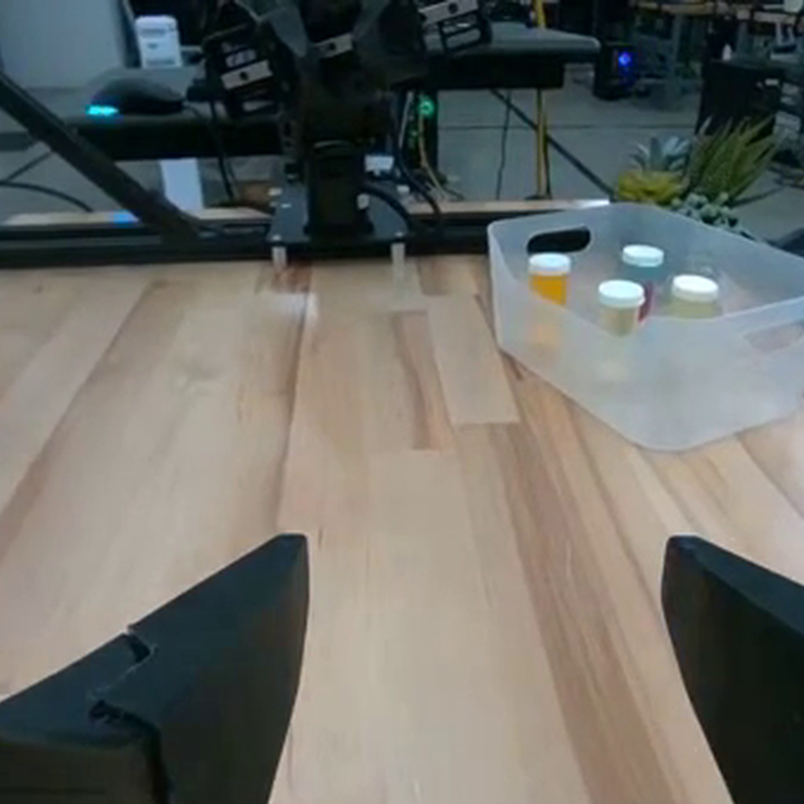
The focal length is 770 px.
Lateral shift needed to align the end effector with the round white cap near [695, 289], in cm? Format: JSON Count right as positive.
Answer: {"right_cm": 15.0}
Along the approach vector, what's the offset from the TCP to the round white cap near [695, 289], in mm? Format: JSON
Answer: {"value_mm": 361}
